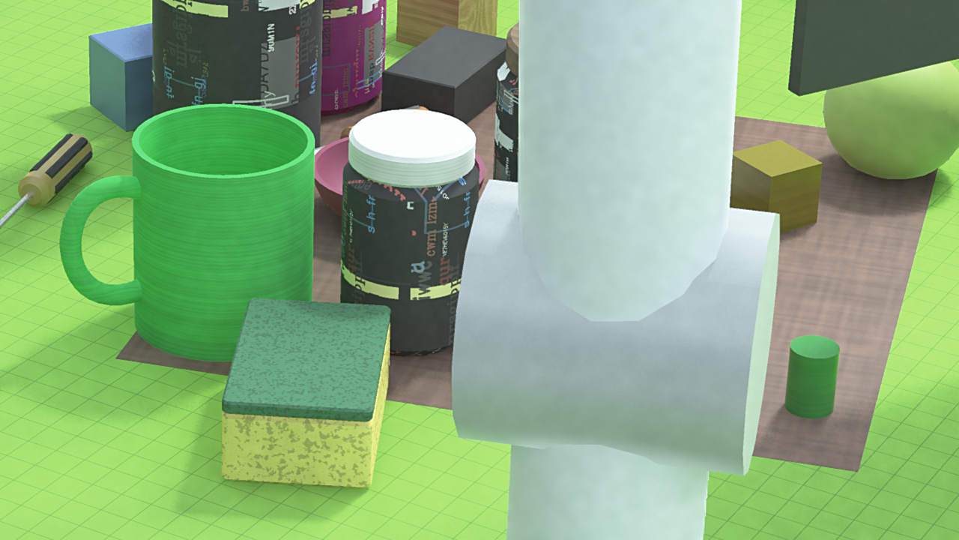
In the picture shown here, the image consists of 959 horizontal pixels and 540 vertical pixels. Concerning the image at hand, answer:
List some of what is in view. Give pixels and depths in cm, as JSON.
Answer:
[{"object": "sponge", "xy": [306, 394], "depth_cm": 128.0}, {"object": "cube", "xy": [777, 183], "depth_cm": 151.6}]

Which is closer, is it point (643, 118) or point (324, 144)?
point (643, 118)

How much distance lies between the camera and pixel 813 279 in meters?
1.486

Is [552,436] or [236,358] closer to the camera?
[552,436]

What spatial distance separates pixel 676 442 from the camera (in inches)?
40.31

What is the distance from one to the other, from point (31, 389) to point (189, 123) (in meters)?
0.151

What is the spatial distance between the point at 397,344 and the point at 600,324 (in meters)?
0.385

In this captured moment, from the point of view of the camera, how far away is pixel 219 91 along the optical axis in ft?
5.045

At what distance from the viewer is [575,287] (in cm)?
100.7

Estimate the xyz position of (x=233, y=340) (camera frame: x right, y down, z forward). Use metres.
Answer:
(-0.113, 0.032, 1.382)

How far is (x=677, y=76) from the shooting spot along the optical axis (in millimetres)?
953

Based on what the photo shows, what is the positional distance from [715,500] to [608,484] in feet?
0.834

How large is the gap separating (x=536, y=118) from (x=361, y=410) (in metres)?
0.316

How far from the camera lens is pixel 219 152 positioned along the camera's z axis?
1.427m

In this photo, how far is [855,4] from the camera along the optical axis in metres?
1.330

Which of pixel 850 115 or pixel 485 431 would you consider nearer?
pixel 485 431

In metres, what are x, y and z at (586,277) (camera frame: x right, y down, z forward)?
(0.035, 0.003, 1.002)

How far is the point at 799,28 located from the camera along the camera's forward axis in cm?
132.2
